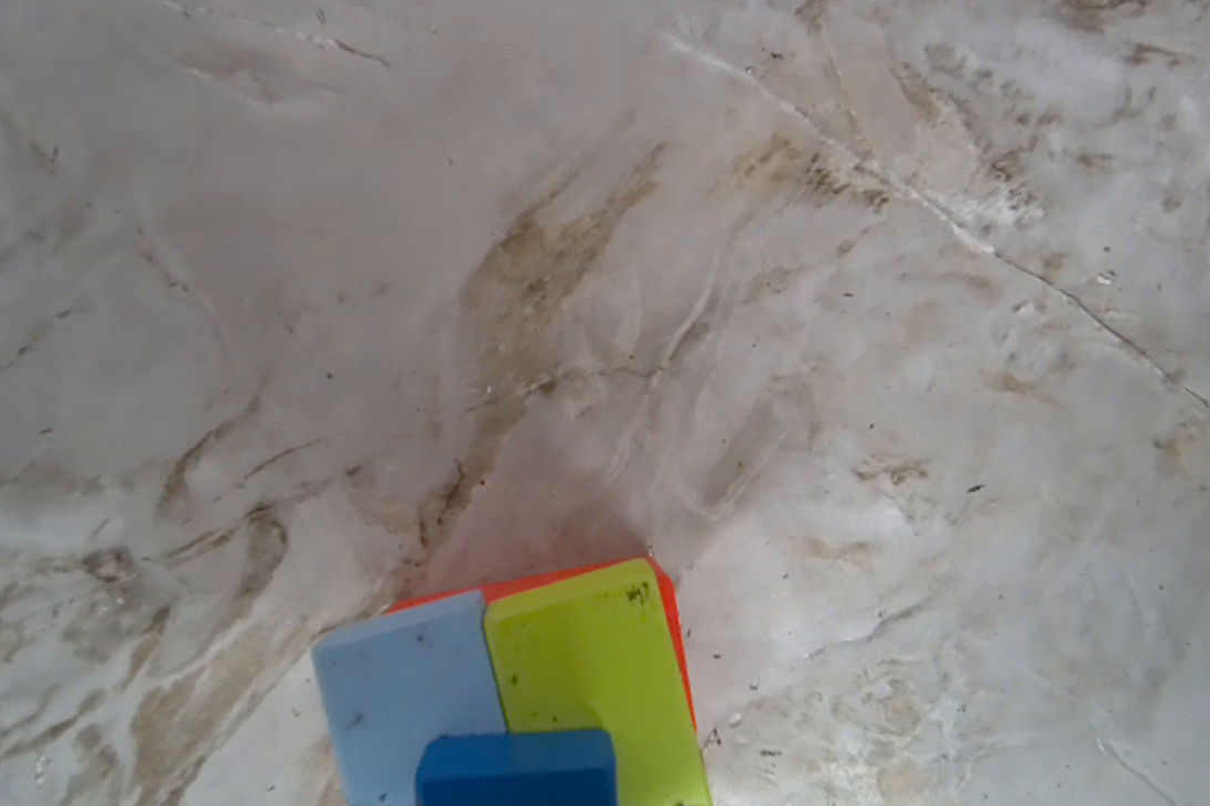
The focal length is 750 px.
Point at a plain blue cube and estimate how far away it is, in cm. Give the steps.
Location: (556, 769)
Edges: (416, 783), (614, 766)
Span in the image = √((614 - 416)² + (783 - 766)²) = 199 px
Physical span ≈ 3.0 cm
Distance = focal length × physical span / span in the image = 750 × 3.0 / 199 = 11.3 cm
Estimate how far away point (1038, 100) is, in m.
0.169
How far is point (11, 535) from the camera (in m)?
0.168
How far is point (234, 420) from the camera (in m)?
0.168
